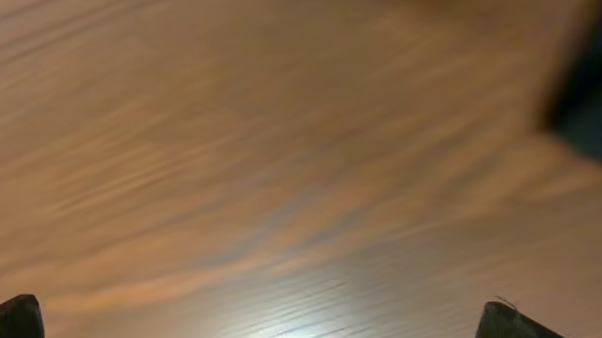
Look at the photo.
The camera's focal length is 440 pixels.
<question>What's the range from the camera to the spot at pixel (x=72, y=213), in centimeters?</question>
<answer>Looks like 28.9 cm.</answer>
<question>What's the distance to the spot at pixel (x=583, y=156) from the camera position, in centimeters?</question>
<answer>The depth is 24.2 cm.</answer>
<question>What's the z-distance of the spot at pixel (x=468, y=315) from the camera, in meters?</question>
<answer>0.252 m from the camera.</answer>
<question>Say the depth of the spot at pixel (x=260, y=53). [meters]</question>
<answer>Its depth is about 0.267 m.</answer>
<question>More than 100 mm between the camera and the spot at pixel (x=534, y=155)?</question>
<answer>yes</answer>
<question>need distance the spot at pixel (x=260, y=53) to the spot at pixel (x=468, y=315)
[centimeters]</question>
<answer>Straight line: 19.2 cm.</answer>
